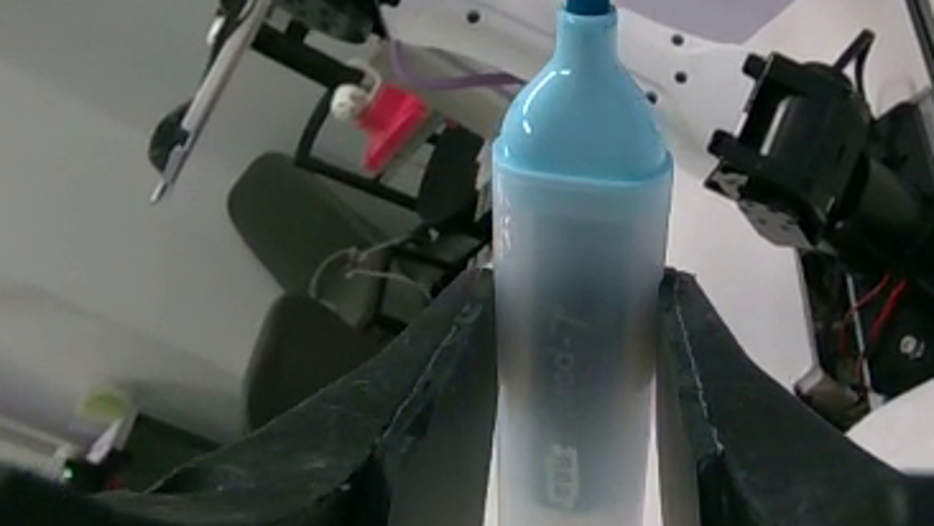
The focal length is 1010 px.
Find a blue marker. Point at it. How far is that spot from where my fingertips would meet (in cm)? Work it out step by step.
Where the fingertips would meet: at (577, 292), depth ~ 14.9 cm
Blue marker: at (580, 157), depth ~ 12.7 cm
Ahead = object depth - fingertip depth = 12.7 - 14.9 = -2.2 cm
Right of the fingertips ~ 0.1 cm
Down from the fingertips ~ -2.0 cm
Distance = sqrt(ahead**2 + right**2 + down**2) = sqrt((-2.2)**2 + 0.1**2 + (-2.0)**2) = 3.0 cm
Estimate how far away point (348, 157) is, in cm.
198.7
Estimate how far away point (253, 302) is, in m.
2.816
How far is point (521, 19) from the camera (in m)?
0.520
